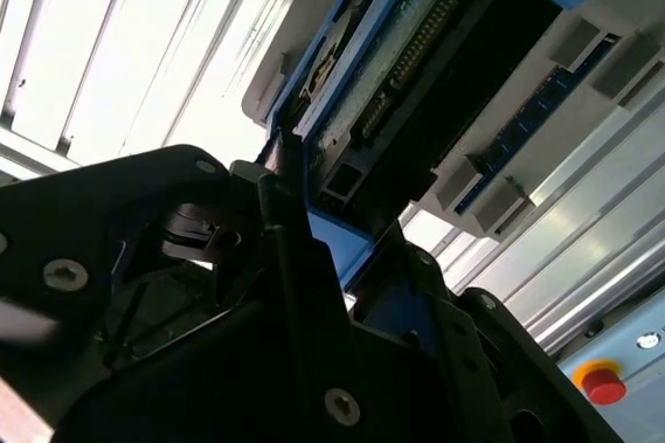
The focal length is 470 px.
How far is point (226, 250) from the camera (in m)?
0.110
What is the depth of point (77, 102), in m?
0.311
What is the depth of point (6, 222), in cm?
7.1
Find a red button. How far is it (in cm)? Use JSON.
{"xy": [603, 386], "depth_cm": 36.5}
